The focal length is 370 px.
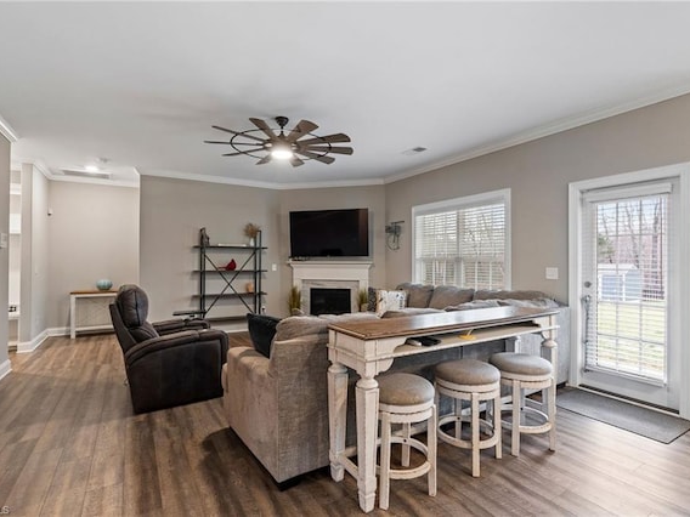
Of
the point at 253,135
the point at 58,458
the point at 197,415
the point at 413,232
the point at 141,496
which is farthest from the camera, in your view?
the point at 413,232

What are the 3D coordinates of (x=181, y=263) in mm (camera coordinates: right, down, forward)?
(-2698, 90, 6096)

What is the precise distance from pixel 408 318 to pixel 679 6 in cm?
239

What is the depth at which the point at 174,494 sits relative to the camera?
6.68ft

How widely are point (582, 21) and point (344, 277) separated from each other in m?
4.86

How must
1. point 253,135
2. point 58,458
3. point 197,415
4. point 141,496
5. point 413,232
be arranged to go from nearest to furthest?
point 141,496 < point 58,458 < point 197,415 < point 253,135 < point 413,232

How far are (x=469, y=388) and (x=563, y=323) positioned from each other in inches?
80.3

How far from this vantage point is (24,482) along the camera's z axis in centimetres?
215

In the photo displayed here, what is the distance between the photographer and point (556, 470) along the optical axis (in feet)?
7.44

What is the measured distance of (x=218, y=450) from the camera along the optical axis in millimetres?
2529

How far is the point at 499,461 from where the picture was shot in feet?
7.75

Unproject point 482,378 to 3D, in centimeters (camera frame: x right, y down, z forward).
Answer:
(83, 72, 222)

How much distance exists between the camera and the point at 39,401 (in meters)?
3.39

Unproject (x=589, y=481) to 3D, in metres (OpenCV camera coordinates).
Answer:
(1.44, 1.31, 2.16)

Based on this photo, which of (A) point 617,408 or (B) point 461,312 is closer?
(B) point 461,312

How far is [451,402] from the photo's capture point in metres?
2.86

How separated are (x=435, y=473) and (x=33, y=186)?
6335 mm

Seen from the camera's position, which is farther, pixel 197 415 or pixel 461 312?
pixel 197 415

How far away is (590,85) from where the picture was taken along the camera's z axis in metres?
3.04

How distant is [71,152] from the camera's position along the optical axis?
16.1 feet

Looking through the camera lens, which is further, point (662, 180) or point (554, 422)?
point (662, 180)

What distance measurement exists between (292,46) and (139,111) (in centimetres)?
195

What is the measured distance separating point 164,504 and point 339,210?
16.8ft
